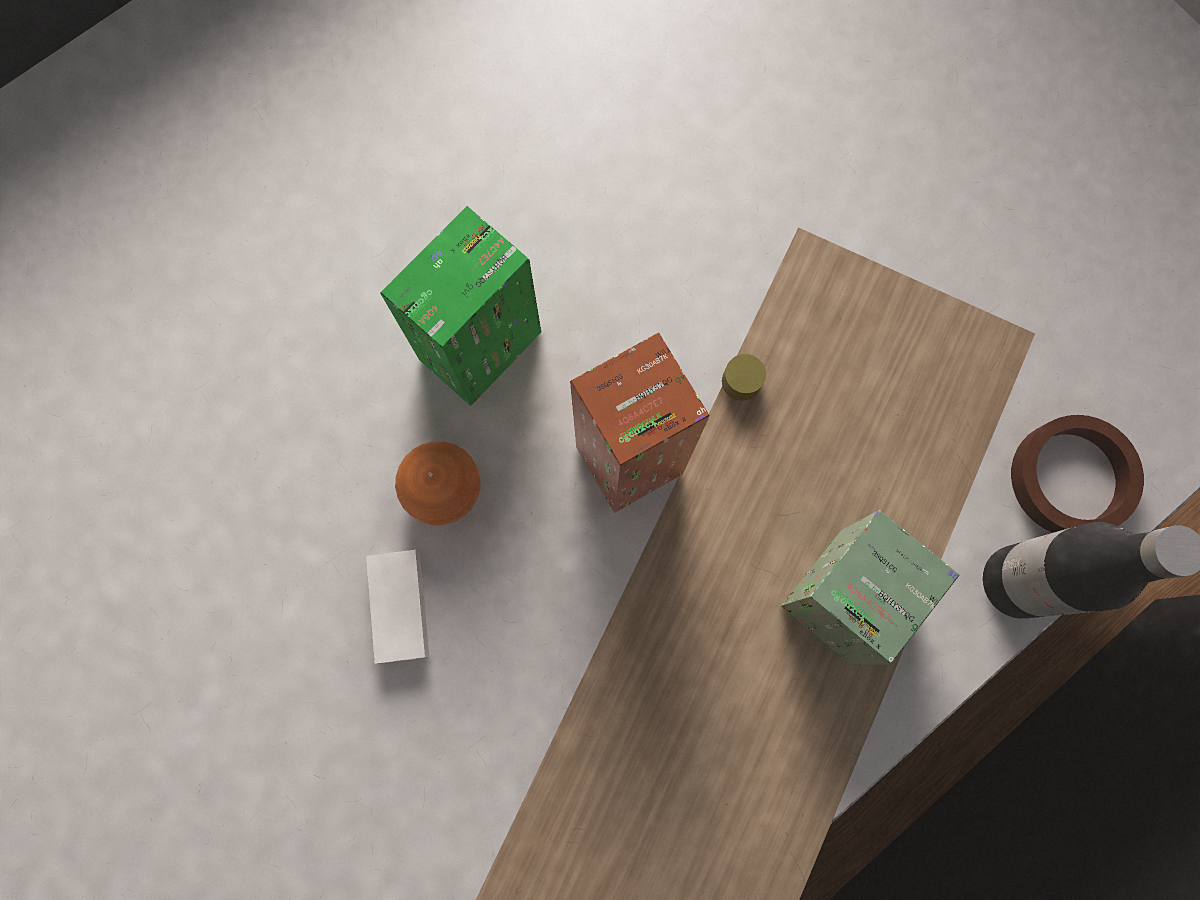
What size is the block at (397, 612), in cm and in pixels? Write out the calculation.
Real size ~ 8.4 cm
Opposite edges: (392, 553), (402, 660)
Apparent size = sqrt((402 - 392)**2 + (660 - 553)**2) = 107 px
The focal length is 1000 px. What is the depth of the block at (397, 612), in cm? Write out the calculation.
Distance = focal length * real size / apparent size = 1000 * 8.4 / 107 = 78.5 cm
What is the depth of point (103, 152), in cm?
89.4
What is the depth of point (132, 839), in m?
0.774
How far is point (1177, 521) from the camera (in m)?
1.765
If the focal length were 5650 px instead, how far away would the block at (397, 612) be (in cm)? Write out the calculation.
Distance = focal length * real size / apparent size = 5650 * 8.4 / 107 = 443.6 cm
